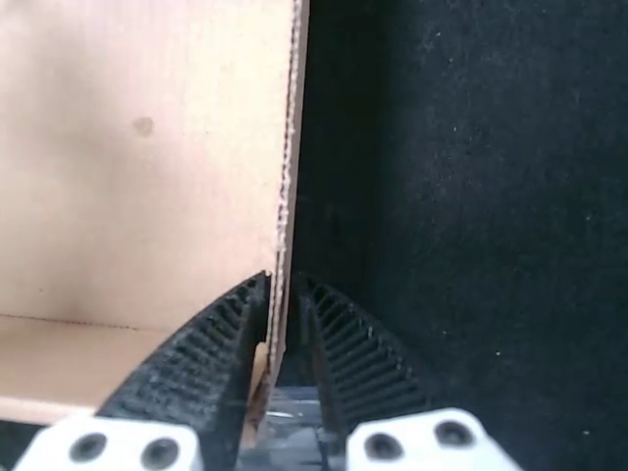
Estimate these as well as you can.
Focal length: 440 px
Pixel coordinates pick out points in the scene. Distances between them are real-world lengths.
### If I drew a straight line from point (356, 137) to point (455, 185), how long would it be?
About 3.5 cm, straight-line.

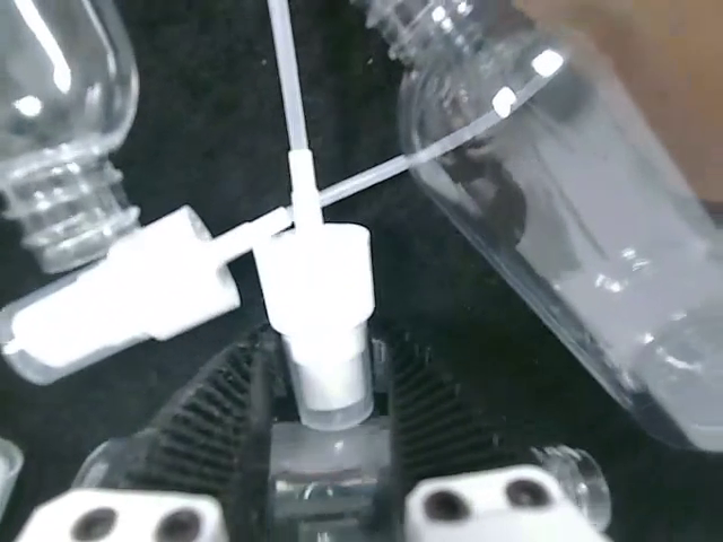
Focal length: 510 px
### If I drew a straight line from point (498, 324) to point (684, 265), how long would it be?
About 4.8 cm, straight-line.

